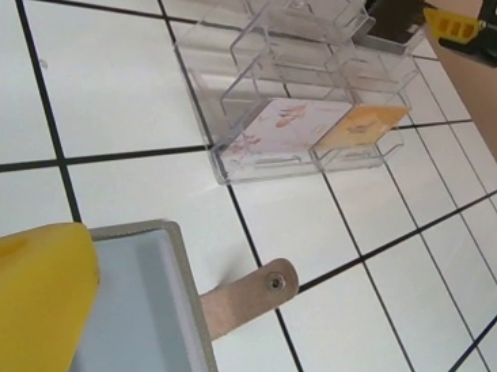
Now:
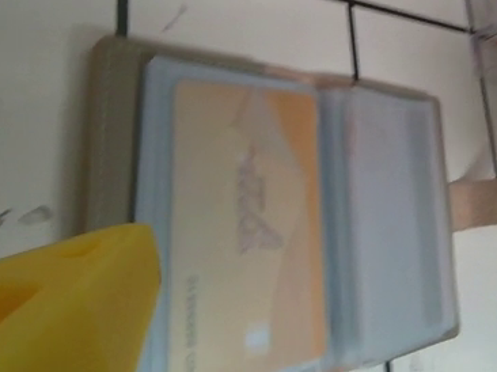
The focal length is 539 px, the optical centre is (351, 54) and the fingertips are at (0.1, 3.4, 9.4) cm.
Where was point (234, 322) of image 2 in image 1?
out of view
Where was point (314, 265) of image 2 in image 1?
out of view
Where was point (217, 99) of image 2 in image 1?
out of view
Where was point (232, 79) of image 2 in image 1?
out of view
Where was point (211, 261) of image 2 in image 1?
out of view
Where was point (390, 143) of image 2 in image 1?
[118, 283]
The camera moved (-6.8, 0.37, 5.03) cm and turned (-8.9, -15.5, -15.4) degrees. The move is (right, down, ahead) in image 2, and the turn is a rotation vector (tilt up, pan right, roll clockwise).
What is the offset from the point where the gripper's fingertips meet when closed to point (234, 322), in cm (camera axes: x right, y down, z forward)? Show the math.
Match in image 1: out of view, so can't triangulate
Depth ≈ 15.3 cm
Right of the camera = (x - centre x) · depth / focal length = (234 - 351) · 15.3 / 539 = -3.3 cm
Down from the camera = (y - centre y) · depth / focal length = (322 - 54) · 15.3 / 539 = 7.6 cm
Offset = (right, down, depth) - fingertips = (-3.3, 7.6, 15.3) - (0.1, 3.4, 9.4) = (-3.4, 4.2, 5.9) cm
Between the fingers? no
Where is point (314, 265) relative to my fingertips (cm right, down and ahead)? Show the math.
Match in image 1: out of view, so can't triangulate
Depth ≈ 17.7 cm
Right of the camera = (x - centre x) · depth / focal length = (314 - 351) · 17.7 / 539 = -1.2 cm
Down from the camera = (y - centre y) · depth / focal length = (265 - 54) · 17.7 / 539 = 6.9 cm
Offset = (right, down, depth) - fingertips = (-1.2, 6.9, 17.7) - (0.1, 3.4, 9.4) = (-1.3, 3.5, 8.3) cm
Between the fingers? no
